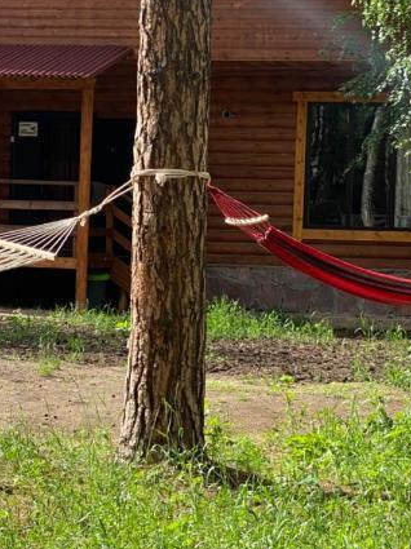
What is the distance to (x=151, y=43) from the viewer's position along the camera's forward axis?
5397mm

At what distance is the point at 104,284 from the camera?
15.3m

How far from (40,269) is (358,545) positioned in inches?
498

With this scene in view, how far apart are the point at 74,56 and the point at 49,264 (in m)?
2.50

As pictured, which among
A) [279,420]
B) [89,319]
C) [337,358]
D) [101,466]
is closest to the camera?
[101,466]

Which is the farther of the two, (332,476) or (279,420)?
(279,420)

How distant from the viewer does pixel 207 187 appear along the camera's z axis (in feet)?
18.2

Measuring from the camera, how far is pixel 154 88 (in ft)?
17.7

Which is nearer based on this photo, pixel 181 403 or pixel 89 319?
pixel 181 403

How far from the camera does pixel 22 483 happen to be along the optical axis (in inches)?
195

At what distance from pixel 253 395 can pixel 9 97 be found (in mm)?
10205

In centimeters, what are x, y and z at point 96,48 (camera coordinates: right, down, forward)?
(-126, -261, 1524)

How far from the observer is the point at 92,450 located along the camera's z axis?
17.6 feet

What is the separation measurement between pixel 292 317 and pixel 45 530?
977cm

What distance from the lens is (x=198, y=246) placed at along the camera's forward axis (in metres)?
5.41

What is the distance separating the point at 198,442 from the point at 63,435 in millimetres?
1067

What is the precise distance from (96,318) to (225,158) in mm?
4203

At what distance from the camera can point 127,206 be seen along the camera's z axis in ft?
54.8

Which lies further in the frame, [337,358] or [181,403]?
[337,358]

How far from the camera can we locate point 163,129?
5362 mm

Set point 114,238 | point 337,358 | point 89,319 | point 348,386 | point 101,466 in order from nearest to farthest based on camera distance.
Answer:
point 101,466, point 348,386, point 337,358, point 89,319, point 114,238

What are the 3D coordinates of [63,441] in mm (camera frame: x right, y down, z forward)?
(-654, 770, 5985)

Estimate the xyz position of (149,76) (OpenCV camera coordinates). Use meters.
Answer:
(-0.23, -0.81, 5.40)
